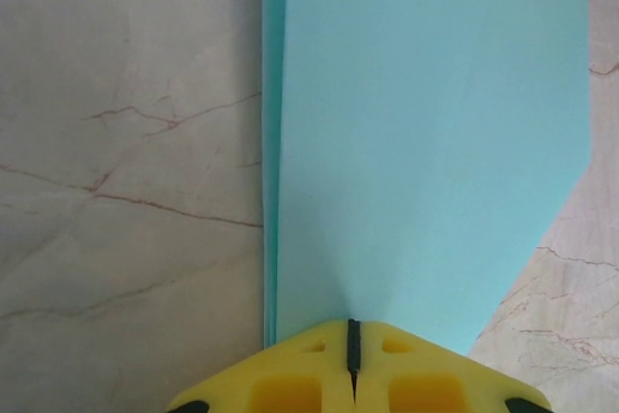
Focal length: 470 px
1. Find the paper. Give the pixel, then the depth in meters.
(428, 109), 0.10 m
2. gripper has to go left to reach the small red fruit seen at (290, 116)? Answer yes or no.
Not visible.
